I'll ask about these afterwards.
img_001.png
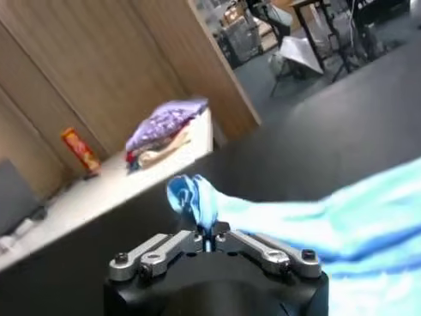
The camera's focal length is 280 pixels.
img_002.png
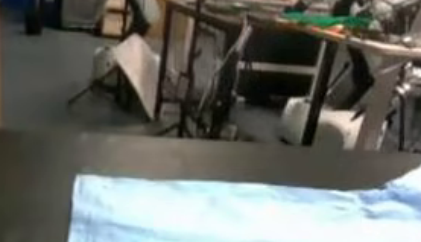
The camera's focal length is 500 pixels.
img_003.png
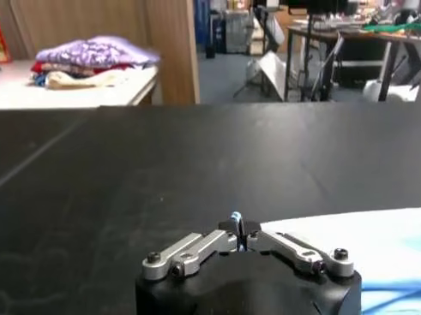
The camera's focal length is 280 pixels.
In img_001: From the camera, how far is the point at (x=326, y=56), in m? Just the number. 3.000
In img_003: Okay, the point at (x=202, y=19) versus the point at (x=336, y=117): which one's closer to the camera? point at (x=336, y=117)
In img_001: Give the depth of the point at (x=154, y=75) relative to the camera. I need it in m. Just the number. 1.300
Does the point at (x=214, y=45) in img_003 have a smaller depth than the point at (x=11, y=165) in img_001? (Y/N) N.
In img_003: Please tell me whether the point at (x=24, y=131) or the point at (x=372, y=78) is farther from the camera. point at (x=372, y=78)
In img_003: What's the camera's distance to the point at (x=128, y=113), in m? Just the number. 0.505
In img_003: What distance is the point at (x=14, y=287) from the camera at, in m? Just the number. 0.202
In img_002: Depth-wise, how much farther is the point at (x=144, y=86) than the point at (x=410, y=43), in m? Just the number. 1.523
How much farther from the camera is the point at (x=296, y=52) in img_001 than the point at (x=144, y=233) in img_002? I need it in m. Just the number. 2.634
